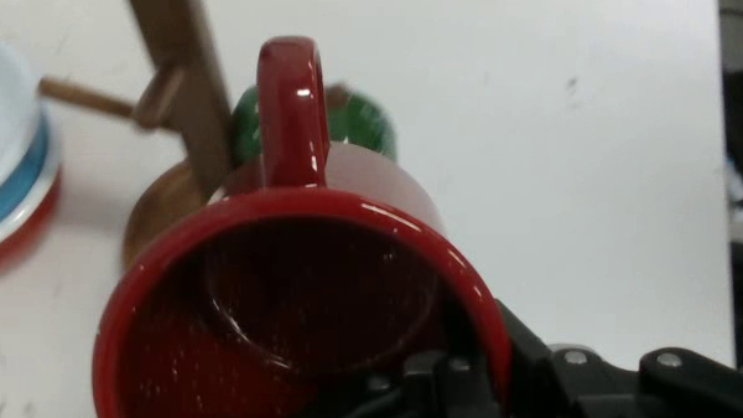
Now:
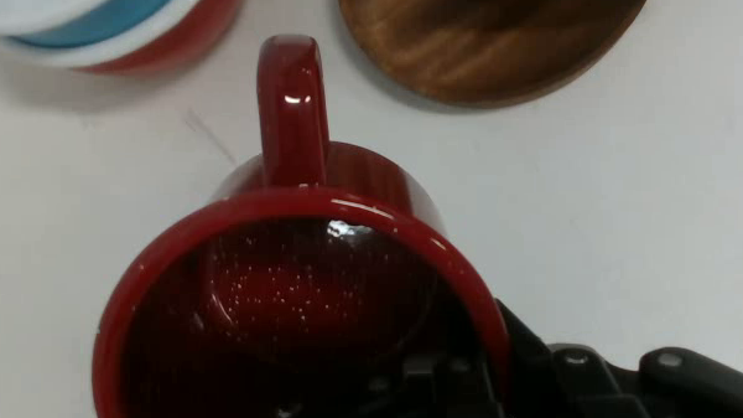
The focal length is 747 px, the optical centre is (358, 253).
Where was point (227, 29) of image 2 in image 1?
[27, 256]
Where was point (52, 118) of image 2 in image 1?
out of view
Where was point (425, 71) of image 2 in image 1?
hidden
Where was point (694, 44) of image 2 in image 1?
hidden
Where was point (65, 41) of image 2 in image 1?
out of view
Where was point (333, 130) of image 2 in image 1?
hidden
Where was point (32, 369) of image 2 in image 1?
out of view
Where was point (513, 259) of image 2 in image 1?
out of view
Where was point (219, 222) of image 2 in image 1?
moved
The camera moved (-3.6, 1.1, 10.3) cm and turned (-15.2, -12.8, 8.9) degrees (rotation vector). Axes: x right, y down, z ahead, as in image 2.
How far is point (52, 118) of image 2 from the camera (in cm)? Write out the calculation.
Match in image 1: out of view, so can't triangulate
Depth by eye ≈ 38.4 cm
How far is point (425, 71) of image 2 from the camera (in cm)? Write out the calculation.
Match in image 1: hidden, so can't triangulate
Depth by eye ≈ 31.6 cm
